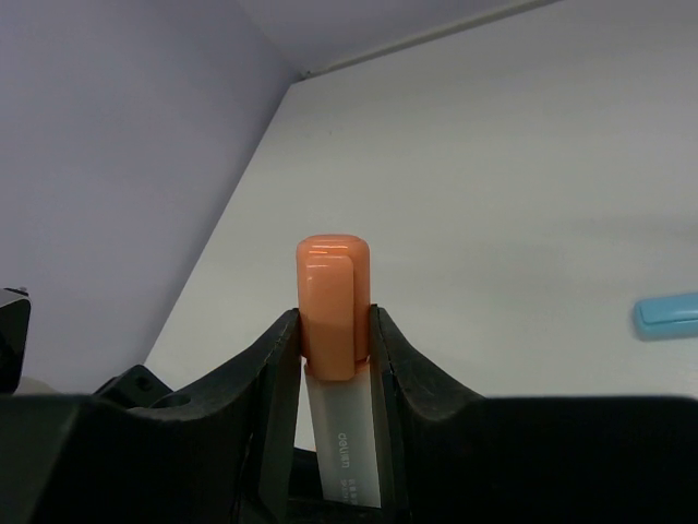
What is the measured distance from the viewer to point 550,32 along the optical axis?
1.421ft

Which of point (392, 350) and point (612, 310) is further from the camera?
point (612, 310)

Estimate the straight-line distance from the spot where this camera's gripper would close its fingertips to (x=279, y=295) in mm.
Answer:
370

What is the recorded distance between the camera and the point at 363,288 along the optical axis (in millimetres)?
134

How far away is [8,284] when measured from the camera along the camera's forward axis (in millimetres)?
536

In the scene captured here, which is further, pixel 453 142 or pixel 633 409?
pixel 453 142

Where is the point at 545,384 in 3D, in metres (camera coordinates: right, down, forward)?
(0.132, 0.081, 0.289)

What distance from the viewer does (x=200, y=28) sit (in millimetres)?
674

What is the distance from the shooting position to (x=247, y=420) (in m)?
0.071

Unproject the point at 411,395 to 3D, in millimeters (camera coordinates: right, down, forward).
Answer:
(11, 23, 76)

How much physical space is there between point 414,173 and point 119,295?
1.530 ft

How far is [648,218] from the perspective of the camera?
296mm

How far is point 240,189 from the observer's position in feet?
2.295

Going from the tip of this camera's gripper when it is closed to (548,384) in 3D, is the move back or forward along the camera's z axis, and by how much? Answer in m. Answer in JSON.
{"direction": "forward", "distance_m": 0.139}

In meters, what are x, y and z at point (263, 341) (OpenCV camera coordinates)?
(-0.023, 0.020, 0.113)

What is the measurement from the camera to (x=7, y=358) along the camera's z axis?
154mm

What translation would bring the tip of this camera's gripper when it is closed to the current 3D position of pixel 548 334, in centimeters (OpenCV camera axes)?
(14.4, 3.0, 15.4)

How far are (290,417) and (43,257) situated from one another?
595 mm

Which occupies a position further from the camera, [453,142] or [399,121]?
[399,121]

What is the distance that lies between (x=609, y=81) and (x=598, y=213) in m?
0.132

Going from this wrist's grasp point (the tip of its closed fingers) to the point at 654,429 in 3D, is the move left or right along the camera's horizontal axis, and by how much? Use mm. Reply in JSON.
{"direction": "right", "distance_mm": 28}

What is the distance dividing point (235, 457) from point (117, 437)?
0.091 feet

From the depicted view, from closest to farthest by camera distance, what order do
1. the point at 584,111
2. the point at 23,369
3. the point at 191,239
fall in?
1. the point at 584,111
2. the point at 23,369
3. the point at 191,239

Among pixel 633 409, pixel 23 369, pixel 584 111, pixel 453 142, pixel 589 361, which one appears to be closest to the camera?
pixel 633 409

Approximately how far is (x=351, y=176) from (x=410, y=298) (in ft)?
0.664

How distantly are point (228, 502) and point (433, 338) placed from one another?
0.306m

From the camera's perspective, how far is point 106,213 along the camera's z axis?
0.608 metres
